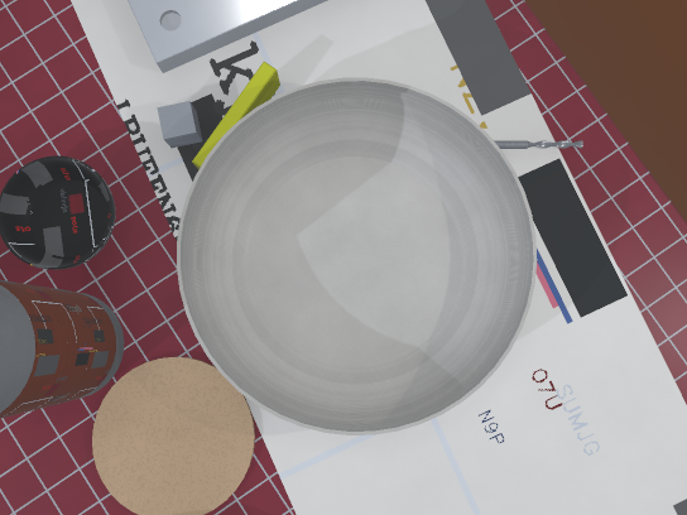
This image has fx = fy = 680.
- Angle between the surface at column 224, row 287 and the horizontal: 38 deg
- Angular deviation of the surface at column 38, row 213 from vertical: 90 deg
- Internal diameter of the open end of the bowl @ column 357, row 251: 7.6 inches
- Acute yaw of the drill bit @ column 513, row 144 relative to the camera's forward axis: 86 deg
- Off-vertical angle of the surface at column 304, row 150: 60 deg
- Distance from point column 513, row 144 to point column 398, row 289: 4.6 inches
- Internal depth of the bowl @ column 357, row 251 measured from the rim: 1.8 inches
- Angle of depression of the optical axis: 84 deg
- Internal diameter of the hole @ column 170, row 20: 0.5 inches
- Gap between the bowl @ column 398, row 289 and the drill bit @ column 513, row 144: 1.1 inches
